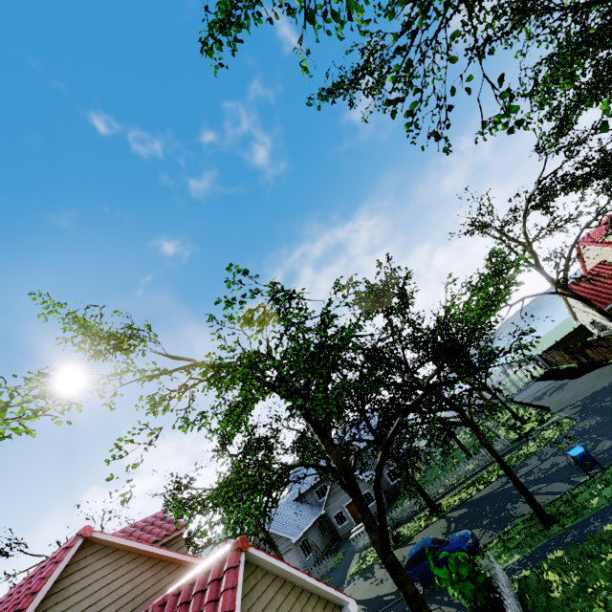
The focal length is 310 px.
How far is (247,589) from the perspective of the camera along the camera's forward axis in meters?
7.39

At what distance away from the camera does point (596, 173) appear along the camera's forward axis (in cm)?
2348

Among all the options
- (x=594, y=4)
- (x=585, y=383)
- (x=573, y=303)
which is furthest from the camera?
(x=573, y=303)

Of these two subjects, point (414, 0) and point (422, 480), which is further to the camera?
point (422, 480)

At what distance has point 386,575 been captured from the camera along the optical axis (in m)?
19.4

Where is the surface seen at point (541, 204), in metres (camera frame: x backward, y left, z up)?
(-28.72, -22.12, 9.56)

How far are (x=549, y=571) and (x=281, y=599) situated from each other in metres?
9.17

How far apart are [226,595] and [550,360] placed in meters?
47.4

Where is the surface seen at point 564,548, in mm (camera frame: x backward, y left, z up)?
(-11172, -9444, -8850)

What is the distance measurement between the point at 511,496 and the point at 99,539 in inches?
795

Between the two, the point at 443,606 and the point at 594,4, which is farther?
the point at 594,4

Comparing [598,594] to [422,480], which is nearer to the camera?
[598,594]

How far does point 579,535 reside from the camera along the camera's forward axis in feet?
36.9

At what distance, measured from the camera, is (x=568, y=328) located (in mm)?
65750

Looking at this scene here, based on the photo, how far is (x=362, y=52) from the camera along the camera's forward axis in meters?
24.5

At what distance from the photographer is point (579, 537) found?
36.6 ft

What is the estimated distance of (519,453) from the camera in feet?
72.4

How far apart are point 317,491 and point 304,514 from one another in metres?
3.50

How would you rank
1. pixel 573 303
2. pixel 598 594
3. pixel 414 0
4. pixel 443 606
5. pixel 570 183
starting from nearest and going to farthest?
pixel 414 0, pixel 598 594, pixel 443 606, pixel 570 183, pixel 573 303

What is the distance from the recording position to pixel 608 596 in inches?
332

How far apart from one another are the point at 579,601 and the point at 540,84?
21.9 meters

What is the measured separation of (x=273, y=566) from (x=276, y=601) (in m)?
0.70

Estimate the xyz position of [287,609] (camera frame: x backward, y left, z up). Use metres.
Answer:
(-7.87, 0.48, -7.81)
